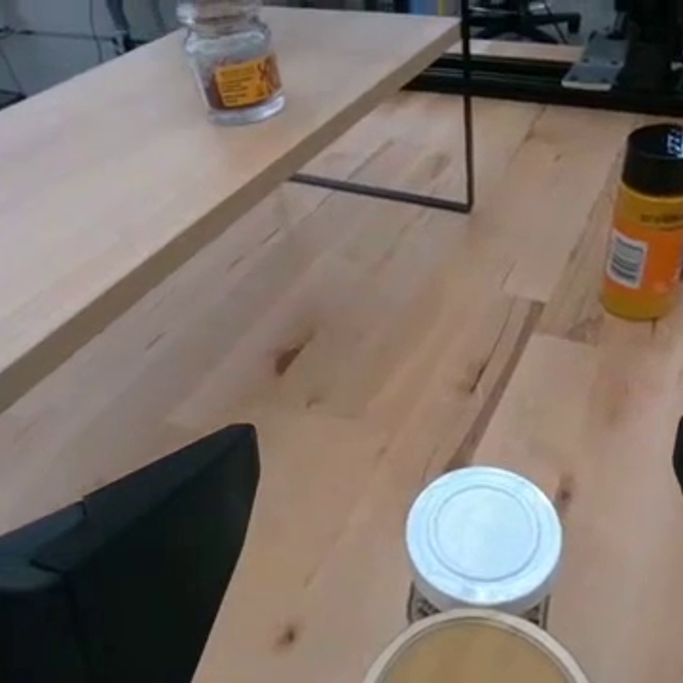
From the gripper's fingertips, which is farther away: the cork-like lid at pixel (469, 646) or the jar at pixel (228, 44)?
The jar.
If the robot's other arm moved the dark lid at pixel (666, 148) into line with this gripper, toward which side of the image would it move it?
Left.
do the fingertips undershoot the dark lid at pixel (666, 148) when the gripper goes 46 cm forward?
No.
